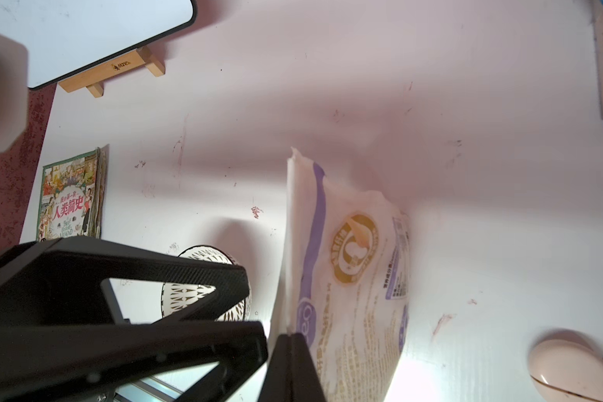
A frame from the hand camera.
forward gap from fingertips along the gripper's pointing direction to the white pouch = 0.042 m
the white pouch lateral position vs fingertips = right 0.029 m
